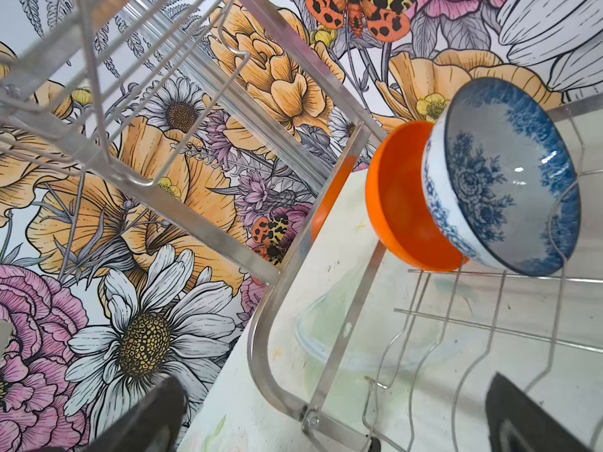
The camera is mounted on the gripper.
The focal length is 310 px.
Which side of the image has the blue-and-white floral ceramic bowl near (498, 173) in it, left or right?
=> right
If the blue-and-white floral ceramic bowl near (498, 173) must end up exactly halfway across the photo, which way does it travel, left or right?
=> left
